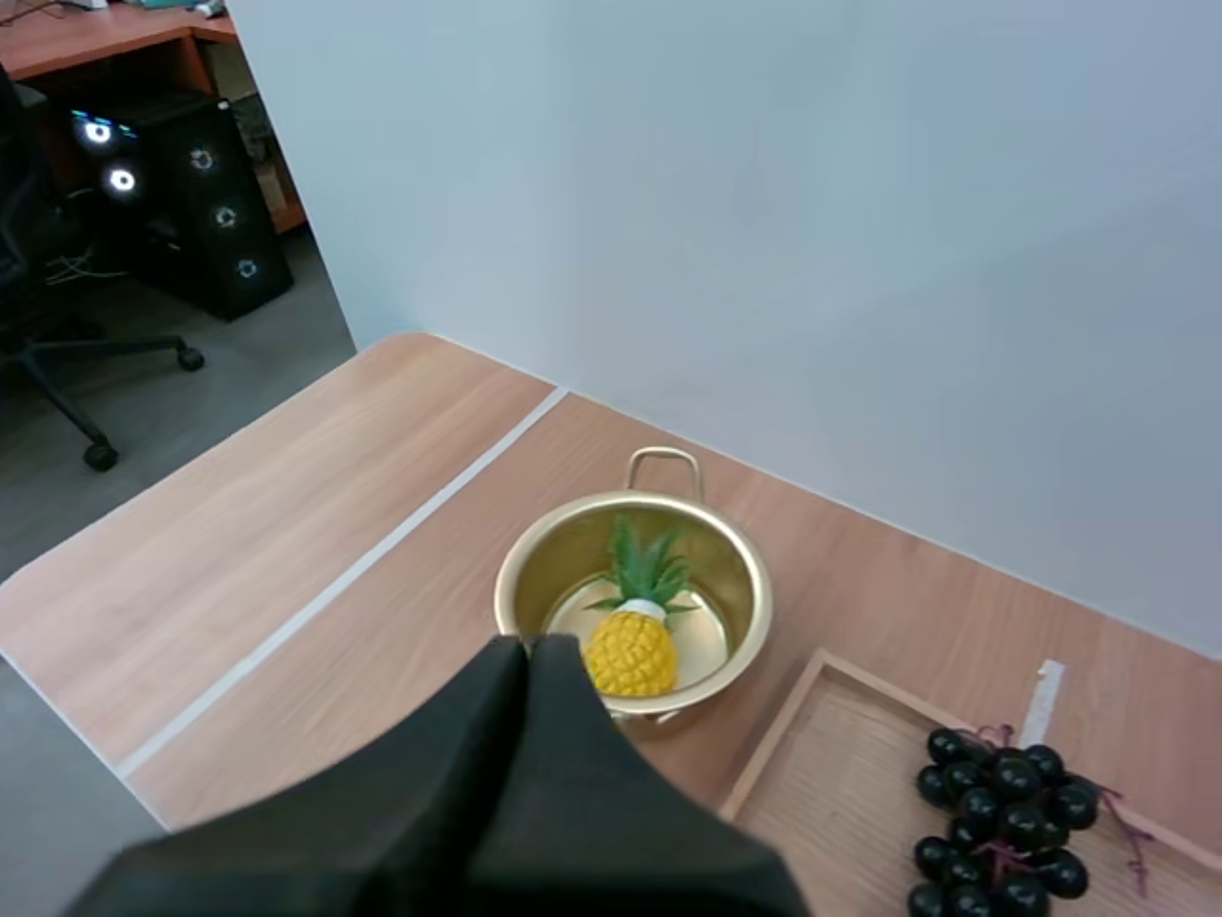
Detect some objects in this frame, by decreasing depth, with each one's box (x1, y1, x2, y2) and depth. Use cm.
- black computer tower: [73, 92, 292, 319]; 183.8 cm
- wooden desk: [0, 334, 1222, 850]; 53.4 cm
- gold metal pot: [495, 447, 771, 722]; 50.2 cm
- yellow toy pineapple: [582, 518, 691, 697]; 43.0 cm
- wooden tray: [722, 651, 1222, 917]; 41.9 cm
- black grape bunch: [907, 726, 1115, 917]; 34.3 cm

